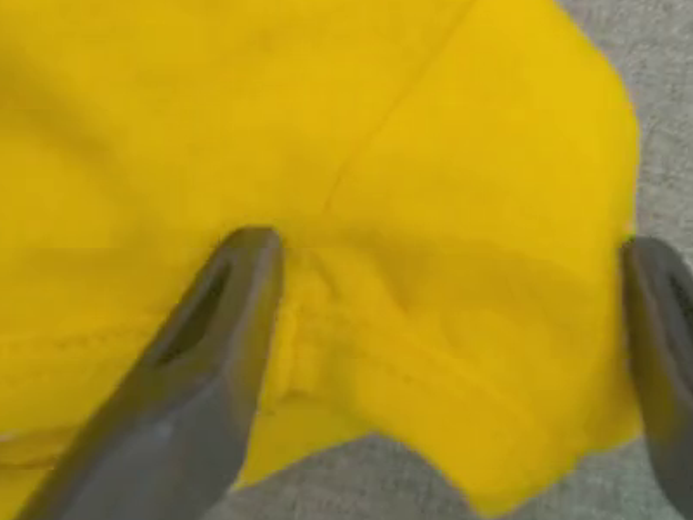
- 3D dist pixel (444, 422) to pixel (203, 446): 1.3 inches.
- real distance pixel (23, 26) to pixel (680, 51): 3.3 inches.
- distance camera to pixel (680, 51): 4.5 inches.
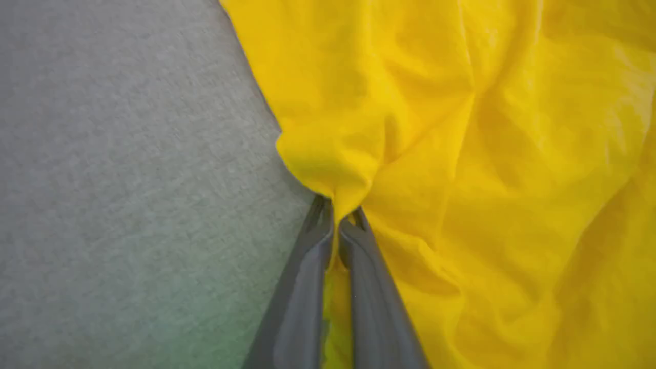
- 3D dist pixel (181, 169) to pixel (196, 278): 1.7 inches.
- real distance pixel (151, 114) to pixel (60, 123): 1.5 inches.
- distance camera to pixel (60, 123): 3.9 inches.
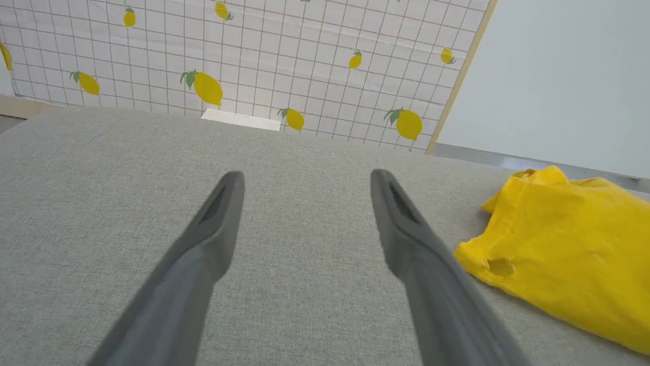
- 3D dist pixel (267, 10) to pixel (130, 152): 23.1 inches.
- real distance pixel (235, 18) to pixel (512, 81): 35.1 inches.
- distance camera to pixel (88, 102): 33.4 inches.
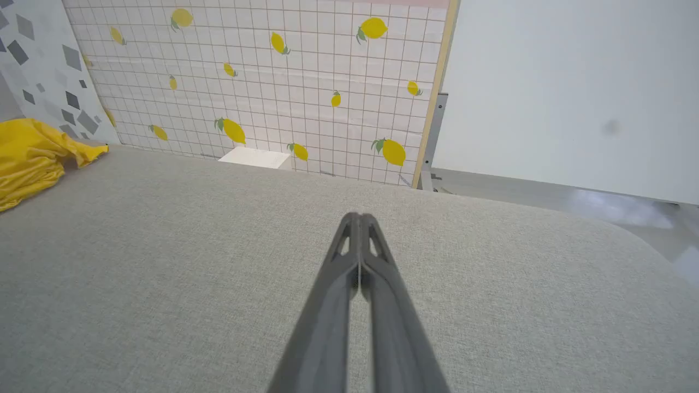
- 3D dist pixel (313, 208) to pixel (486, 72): 32.2 inches.
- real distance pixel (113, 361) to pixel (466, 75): 40.4 inches.
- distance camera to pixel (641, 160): 35.7 inches.
